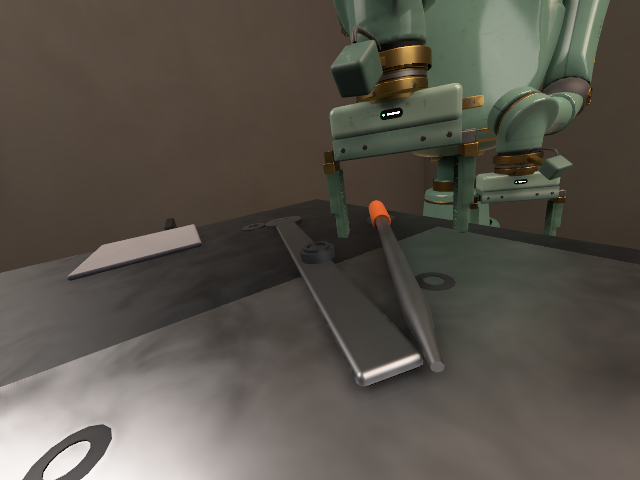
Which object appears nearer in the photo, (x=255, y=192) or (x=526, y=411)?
(x=526, y=411)

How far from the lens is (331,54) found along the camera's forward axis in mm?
2151

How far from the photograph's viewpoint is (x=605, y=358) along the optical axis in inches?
4.72

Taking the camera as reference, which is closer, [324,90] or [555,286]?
[555,286]

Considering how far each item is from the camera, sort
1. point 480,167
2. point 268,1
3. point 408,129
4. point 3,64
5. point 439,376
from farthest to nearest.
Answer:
point 480,167, point 268,1, point 3,64, point 408,129, point 439,376

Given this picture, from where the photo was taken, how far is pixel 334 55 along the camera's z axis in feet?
7.10

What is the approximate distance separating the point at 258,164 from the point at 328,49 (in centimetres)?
112.5

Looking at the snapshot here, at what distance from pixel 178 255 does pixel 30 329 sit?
180 millimetres

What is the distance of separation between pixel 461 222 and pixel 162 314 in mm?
296

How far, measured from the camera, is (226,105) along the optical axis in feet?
6.11

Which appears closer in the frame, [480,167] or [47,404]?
[47,404]

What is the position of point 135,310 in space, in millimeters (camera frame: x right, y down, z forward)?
(-181, 69, 252)

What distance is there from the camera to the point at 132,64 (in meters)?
1.58

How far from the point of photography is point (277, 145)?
209.6cm

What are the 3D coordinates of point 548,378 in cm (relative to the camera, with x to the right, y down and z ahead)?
(10.2, 6.2, 11.5)

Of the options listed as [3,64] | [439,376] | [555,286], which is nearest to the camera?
[439,376]

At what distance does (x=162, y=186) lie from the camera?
1.78 metres

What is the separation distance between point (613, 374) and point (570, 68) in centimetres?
72.9

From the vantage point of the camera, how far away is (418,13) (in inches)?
7.75

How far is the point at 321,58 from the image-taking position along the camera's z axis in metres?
2.12

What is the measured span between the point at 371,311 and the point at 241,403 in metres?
0.09

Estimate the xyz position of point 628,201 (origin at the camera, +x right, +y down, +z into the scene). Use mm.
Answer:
(1973, -246, 1649)

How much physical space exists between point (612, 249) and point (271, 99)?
2.18 metres
